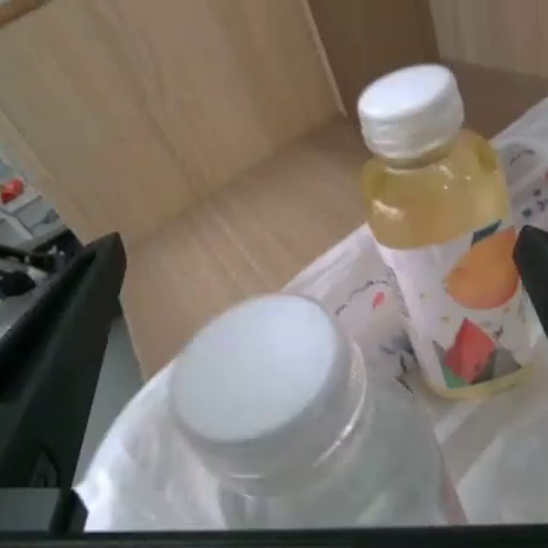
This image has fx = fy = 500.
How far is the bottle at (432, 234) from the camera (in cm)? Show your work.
Physical size ≈ 5.7 cm
Edges: (379, 246), (510, 218)
Apparent size = sqrt((510 - 379)^2 + (246 - 218)^2) = 134 px
Depth = focal length * physical size / apparent size = 500 * 5.7 / 134 = 21.3 cm
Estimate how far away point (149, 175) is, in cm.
57.2
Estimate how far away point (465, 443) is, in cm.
28.3
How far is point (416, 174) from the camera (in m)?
0.202
